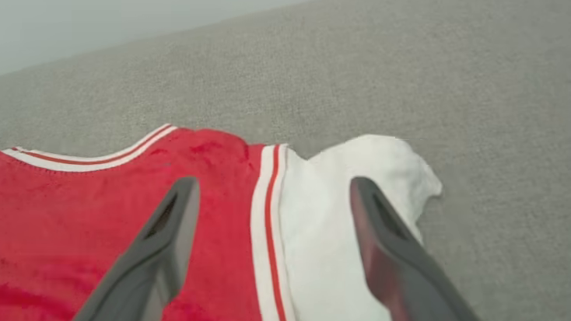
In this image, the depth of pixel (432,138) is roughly 25 centimetres.
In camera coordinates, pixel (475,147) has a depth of 24 centimetres.
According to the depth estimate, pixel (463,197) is 22 centimetres from the camera.
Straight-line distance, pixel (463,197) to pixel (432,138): 5 centimetres.
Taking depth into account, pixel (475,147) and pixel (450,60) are 9 centimetres apart.
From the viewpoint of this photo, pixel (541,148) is 23 centimetres away.
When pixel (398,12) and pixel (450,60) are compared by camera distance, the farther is pixel (398,12).
